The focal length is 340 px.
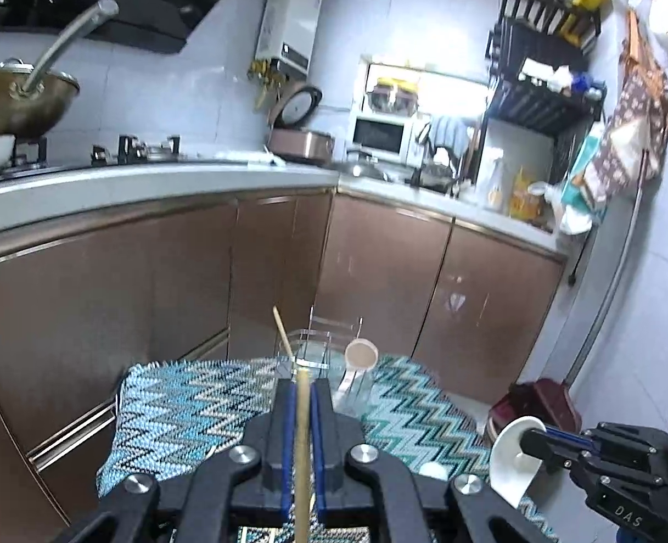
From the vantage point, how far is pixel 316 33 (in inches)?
62.98

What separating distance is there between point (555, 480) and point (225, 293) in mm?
1095

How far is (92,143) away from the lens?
30.68 inches

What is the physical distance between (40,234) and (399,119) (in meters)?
1.629

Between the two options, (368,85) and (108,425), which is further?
(368,85)

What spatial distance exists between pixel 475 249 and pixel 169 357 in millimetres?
1010

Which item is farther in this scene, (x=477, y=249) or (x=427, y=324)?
(x=427, y=324)

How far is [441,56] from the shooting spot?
147.2 cm

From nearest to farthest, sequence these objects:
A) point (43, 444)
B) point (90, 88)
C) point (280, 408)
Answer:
point (280, 408), point (43, 444), point (90, 88)

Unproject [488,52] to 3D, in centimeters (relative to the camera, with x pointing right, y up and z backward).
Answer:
(74.9, 104.3, -123.0)

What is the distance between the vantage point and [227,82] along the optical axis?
4.153ft

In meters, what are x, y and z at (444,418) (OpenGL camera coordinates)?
(0.210, -0.265, -0.558)

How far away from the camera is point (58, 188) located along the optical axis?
29.7 cm

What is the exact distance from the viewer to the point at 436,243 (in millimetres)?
1166

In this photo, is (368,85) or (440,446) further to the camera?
(368,85)

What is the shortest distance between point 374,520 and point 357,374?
1.370ft

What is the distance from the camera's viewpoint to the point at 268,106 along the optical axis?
5.164 ft

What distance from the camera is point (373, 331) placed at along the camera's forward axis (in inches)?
52.56

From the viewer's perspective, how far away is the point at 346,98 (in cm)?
167.3

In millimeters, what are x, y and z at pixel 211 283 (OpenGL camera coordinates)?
(-262, -24, -690)

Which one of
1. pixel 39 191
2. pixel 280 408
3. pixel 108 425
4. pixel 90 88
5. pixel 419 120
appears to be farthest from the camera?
pixel 419 120

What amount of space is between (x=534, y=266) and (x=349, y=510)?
4.017ft

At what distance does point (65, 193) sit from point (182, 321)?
373mm
